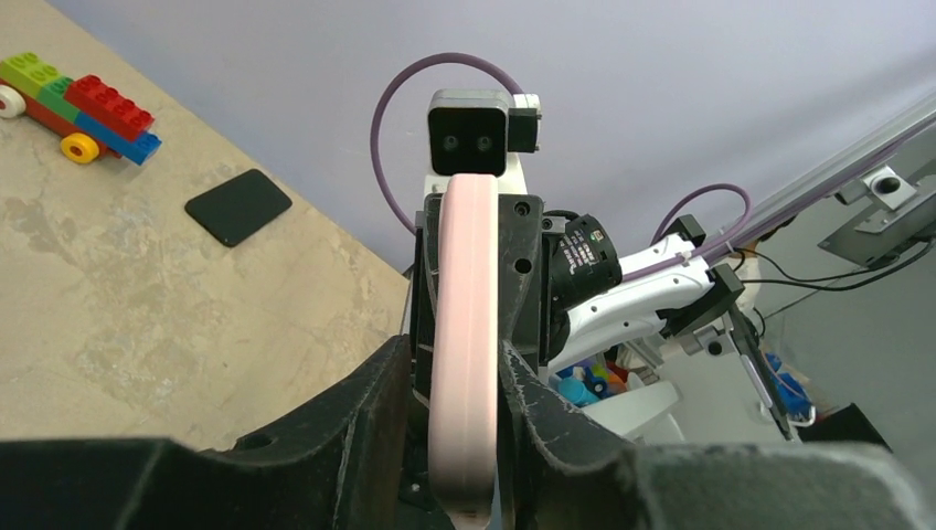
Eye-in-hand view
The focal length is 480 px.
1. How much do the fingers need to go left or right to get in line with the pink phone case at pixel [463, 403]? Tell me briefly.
Should be 0.5 cm to the right.
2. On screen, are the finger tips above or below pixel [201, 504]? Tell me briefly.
The finger tips appear above pixel [201, 504] in the 2D image.
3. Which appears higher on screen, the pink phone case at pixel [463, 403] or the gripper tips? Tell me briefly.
The gripper tips are higher in the photo.
